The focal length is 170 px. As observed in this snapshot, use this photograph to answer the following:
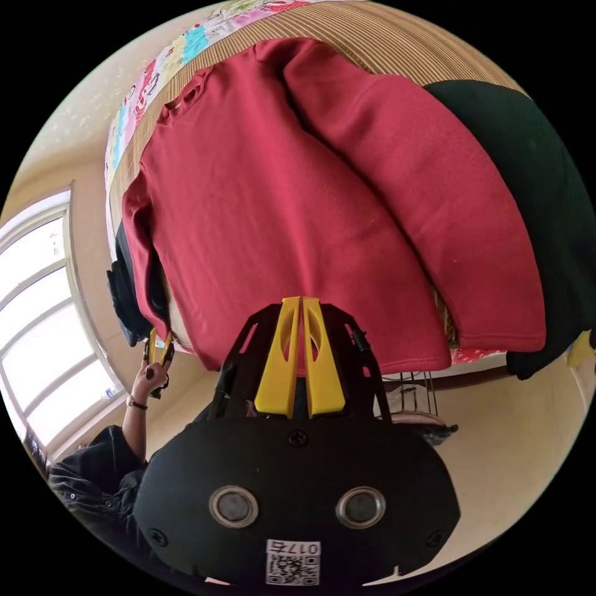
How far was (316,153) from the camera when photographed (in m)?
0.127

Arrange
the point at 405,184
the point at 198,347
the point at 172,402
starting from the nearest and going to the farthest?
the point at 405,184 → the point at 198,347 → the point at 172,402

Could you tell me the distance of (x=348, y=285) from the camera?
0.579 ft

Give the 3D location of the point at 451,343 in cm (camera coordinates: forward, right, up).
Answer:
(16.4, 19.2, -4.9)

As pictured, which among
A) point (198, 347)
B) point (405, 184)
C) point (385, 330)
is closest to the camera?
point (405, 184)

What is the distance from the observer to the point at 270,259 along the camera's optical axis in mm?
212

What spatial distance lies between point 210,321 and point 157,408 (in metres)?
1.528

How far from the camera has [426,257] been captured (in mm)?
140

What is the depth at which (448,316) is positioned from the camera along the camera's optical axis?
15.5 cm

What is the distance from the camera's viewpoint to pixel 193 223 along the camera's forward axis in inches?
9.43

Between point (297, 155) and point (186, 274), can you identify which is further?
point (186, 274)

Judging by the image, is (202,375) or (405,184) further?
(202,375)

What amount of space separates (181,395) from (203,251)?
1.714m

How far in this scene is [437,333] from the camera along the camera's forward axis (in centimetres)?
15.3

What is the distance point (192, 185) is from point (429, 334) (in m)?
0.388

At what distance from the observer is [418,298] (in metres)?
0.152

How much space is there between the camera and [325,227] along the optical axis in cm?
16.0

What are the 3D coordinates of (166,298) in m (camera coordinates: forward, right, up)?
(0.395, -0.358, 0.017)

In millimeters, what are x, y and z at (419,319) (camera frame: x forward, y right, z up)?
(158, 130, -16)

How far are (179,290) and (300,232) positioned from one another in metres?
0.285

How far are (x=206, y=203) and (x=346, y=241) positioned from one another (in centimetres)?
21.4

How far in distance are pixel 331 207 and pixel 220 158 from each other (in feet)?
0.589
